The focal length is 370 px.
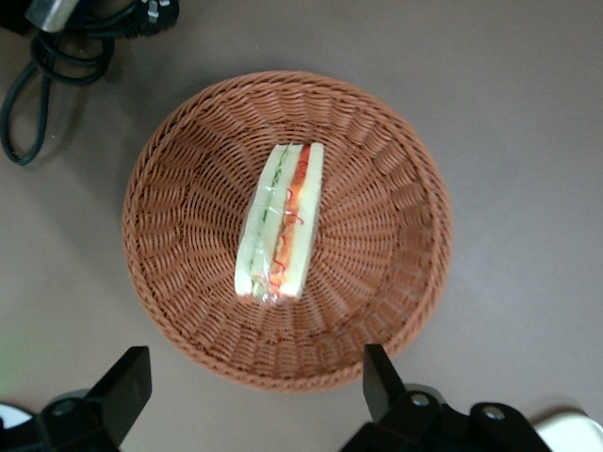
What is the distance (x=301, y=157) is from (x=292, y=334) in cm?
18.6

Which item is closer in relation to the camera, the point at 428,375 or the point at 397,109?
the point at 397,109

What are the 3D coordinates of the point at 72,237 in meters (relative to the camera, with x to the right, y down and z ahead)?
(-0.251, 0.007, 0.392)

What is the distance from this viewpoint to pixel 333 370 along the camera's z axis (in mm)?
351

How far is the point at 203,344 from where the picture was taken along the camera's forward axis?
0.359 metres

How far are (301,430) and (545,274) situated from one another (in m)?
0.318

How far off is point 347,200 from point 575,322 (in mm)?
274

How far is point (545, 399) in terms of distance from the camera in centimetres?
39.9

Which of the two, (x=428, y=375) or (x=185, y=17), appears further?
(x=428, y=375)

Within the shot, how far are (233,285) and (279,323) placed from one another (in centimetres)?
6.3

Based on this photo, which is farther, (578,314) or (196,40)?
(578,314)

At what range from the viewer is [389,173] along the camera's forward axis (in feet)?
1.110

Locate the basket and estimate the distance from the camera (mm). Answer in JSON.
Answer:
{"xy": [396, 283], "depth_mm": 357}

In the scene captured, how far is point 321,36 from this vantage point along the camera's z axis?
0.335 m

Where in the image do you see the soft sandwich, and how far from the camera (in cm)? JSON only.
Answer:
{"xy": [280, 221], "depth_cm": 27.9}

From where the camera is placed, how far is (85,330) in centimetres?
41.5

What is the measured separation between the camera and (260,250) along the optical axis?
264 mm

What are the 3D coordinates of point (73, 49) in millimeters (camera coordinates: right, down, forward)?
(-220, -173, 346)

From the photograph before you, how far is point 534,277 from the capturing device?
371 mm
